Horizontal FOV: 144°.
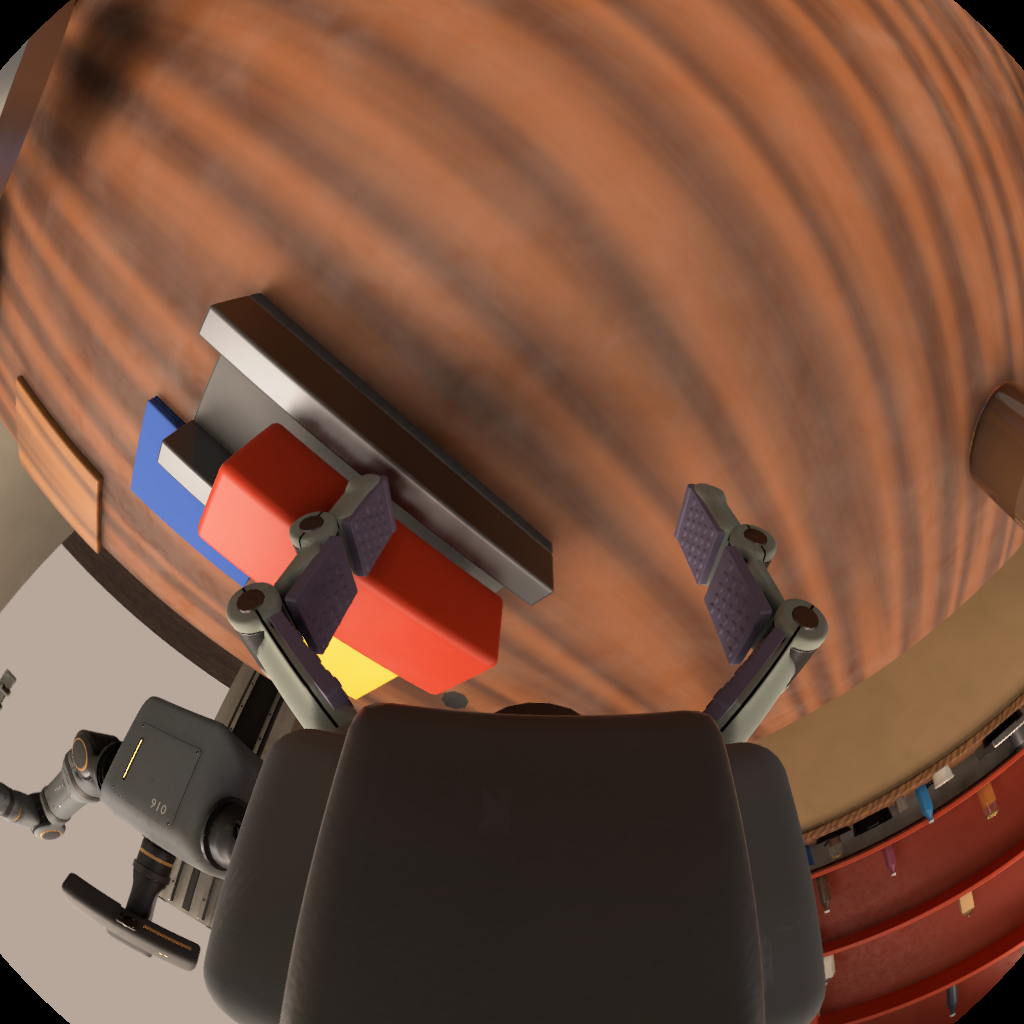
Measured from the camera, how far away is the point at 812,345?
14.7cm

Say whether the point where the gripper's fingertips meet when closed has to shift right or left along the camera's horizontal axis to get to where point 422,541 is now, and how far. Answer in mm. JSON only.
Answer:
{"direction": "left", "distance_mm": 45}

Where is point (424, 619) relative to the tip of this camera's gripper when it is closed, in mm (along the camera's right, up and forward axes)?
(-39, -42, 4)

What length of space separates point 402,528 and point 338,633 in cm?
5.2

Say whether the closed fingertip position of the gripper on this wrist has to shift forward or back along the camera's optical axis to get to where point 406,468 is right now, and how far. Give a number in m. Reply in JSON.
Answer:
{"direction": "forward", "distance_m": 0.019}

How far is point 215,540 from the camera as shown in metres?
0.128

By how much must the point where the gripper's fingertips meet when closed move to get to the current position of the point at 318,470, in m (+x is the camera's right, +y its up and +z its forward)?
(-0.082, 0.013, 0.005)

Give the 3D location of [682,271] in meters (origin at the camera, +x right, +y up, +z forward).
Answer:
(0.071, 0.099, 0.138)

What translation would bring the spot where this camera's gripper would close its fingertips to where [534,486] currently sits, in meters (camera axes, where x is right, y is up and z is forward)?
(0.004, 0.010, 0.061)

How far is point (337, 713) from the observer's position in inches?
2.70

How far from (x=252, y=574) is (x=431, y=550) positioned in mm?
76

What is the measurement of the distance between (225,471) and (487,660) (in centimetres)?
12.0

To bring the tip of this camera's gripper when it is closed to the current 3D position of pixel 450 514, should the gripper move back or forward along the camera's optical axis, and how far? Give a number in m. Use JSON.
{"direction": "forward", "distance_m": 0.027}

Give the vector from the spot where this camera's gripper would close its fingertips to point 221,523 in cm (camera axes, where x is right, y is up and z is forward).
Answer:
(-11.4, -0.7, -1.7)

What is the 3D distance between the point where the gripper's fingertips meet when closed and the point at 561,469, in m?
0.060

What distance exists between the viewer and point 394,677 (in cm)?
30.5

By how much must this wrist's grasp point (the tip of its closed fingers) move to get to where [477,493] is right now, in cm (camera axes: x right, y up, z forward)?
(-2.3, 0.6, 5.0)

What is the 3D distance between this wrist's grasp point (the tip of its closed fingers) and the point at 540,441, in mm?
56

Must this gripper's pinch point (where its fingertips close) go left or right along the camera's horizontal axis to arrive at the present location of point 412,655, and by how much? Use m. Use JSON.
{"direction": "left", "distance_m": 0.048}

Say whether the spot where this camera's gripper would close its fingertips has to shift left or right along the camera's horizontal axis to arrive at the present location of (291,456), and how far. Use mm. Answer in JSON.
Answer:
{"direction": "left", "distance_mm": 90}
